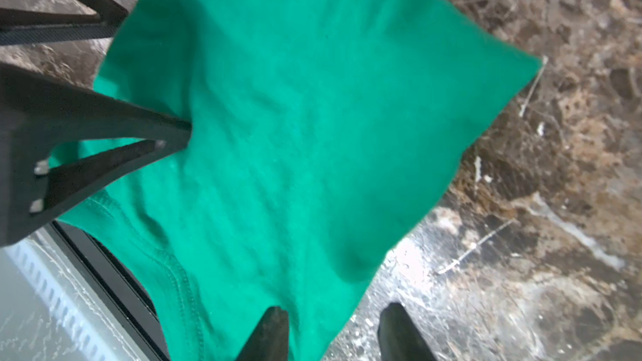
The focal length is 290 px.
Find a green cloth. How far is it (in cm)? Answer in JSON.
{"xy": [336, 84], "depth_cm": 12.6}
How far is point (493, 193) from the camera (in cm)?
13.0
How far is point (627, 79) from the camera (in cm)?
10.8
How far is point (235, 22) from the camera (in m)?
0.134
